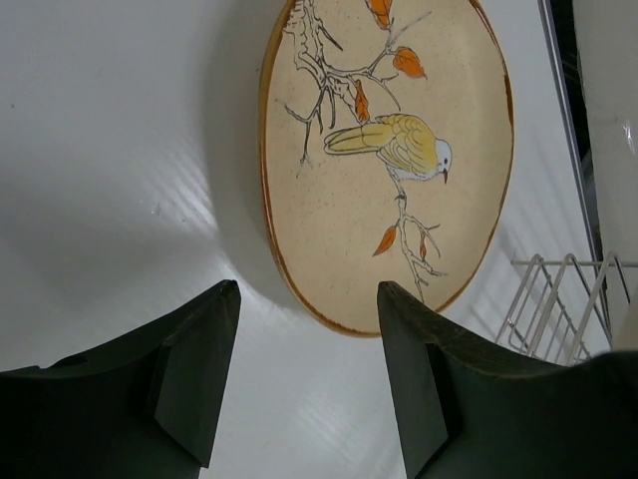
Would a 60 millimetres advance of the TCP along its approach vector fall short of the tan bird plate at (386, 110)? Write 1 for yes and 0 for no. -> 1
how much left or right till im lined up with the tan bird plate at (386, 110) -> 0.041 metres right
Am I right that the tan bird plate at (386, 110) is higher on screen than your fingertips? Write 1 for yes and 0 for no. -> 1
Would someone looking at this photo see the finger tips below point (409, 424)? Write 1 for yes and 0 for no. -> 0
